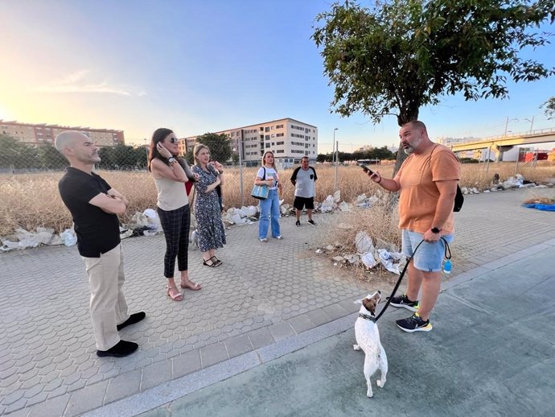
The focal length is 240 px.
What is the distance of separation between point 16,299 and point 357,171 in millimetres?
12046

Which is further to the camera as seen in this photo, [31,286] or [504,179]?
[504,179]

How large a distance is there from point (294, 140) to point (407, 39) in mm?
73604

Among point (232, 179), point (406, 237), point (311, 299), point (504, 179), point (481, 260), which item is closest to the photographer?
point (406, 237)

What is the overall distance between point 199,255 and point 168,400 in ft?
9.25

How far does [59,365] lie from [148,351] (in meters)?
0.70

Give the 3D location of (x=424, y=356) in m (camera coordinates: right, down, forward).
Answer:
(1.26, 1.27, 2.05)

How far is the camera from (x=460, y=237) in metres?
5.20

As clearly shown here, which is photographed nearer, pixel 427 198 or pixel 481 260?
pixel 427 198

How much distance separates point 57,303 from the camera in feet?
9.65

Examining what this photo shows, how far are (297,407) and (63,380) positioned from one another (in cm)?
185

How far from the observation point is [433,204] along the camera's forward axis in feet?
6.95

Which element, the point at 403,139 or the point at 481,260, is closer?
the point at 403,139

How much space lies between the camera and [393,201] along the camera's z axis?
4.93m

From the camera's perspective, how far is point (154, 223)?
5.80 m

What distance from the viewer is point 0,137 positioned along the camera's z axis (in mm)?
5855

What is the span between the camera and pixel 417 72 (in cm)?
291

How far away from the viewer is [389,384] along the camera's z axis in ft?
5.84

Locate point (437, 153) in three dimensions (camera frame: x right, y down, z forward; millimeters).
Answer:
(1349, -463, 2002)

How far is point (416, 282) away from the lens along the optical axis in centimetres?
262

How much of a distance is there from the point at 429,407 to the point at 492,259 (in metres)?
3.60

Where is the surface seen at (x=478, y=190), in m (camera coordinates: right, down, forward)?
(10.46, -0.94, 12.41)

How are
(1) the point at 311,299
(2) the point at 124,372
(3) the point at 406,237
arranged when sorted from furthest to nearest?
(1) the point at 311,299 → (3) the point at 406,237 → (2) the point at 124,372
